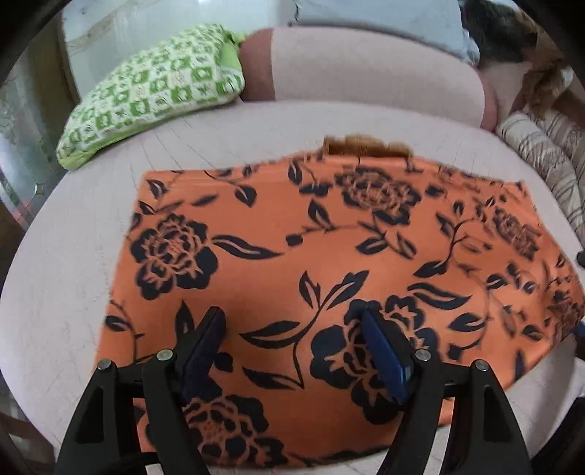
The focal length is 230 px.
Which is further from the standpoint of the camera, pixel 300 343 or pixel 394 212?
pixel 394 212

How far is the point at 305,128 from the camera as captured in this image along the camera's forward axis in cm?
32.4

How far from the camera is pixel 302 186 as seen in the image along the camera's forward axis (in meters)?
0.190

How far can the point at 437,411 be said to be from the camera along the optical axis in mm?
43

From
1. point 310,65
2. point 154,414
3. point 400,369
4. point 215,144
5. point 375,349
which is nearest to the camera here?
point 154,414

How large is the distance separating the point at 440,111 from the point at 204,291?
679 mm

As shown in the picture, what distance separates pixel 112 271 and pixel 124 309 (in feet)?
0.254

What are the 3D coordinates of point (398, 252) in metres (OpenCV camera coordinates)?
(0.074, 0.000, 0.144)

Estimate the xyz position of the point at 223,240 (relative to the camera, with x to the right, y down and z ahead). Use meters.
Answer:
(-0.049, -0.008, 0.157)

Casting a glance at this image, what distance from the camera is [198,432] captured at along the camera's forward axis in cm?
8.1

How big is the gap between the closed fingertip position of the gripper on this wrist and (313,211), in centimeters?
7.9

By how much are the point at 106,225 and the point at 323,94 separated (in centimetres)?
52.4

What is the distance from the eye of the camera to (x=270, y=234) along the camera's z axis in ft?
0.522

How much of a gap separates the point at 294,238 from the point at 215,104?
427 mm

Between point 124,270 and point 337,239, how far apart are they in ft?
0.538

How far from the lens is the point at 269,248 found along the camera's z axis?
0.496 ft

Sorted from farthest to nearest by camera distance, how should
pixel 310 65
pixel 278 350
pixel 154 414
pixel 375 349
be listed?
pixel 310 65, pixel 278 350, pixel 375 349, pixel 154 414

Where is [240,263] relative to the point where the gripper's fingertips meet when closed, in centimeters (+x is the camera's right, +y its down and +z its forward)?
(-3.3, -2.7, 1.4)

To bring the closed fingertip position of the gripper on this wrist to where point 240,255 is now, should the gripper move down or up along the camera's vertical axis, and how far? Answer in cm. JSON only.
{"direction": "up", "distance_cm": 3.3}

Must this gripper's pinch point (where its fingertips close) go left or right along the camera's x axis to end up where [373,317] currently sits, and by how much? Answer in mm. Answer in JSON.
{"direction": "right", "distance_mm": 40}

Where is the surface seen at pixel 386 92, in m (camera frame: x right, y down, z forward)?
(0.238, -0.398, 0.422)

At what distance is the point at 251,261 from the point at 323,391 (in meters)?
0.091

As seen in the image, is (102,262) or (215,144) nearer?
(102,262)

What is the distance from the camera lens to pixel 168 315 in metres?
0.124

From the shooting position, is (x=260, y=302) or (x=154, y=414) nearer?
(x=154, y=414)

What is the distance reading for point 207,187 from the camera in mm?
193

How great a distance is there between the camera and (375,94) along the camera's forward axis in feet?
1.409
